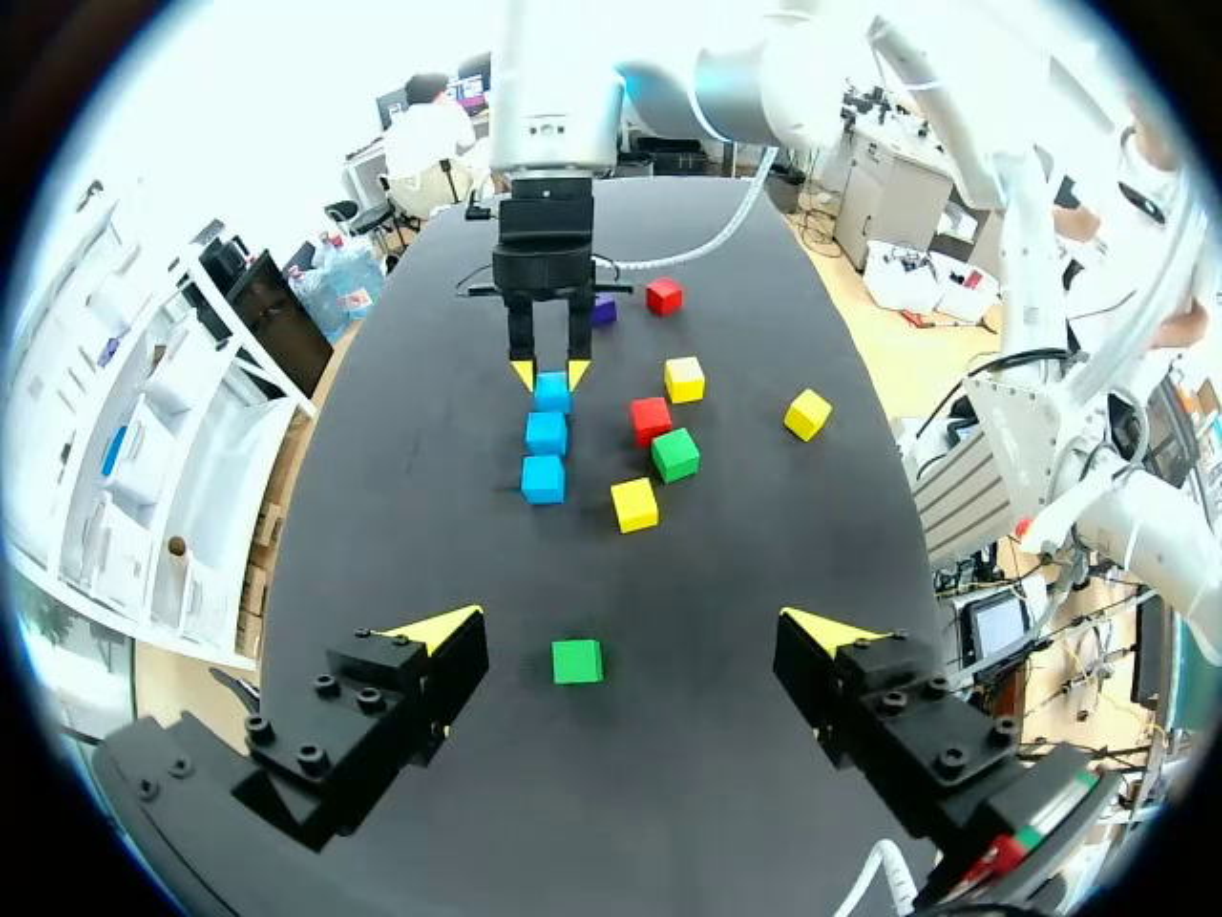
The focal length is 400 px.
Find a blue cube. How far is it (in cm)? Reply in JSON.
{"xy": [541, 469], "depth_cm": 32.9}
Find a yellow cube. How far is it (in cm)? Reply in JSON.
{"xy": [634, 501], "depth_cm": 31.2}
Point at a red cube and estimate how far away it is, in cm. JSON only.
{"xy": [652, 415], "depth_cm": 34.6}
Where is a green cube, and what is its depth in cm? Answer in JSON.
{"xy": [676, 457], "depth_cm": 32.6}
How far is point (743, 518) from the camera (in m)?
0.328
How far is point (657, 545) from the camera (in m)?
0.323
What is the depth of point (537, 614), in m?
0.300
